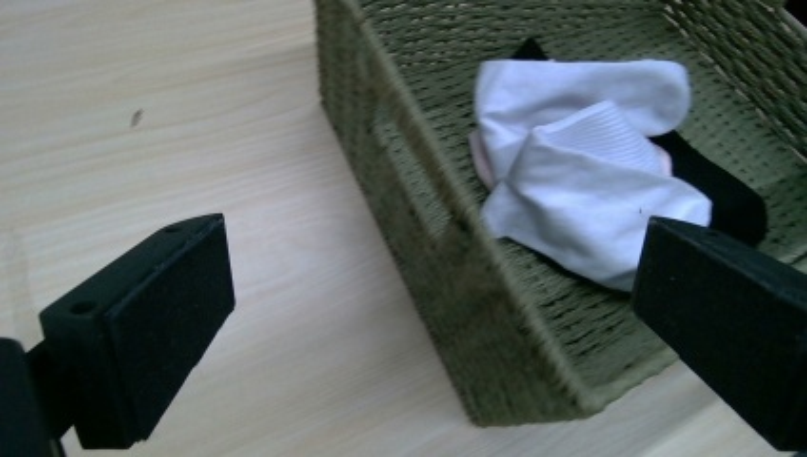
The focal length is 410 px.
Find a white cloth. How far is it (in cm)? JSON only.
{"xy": [570, 117], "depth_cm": 27.1}
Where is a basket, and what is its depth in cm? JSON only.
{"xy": [547, 347], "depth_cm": 14.0}
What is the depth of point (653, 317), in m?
0.085
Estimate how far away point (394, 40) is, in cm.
30.5
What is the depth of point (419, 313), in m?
0.258
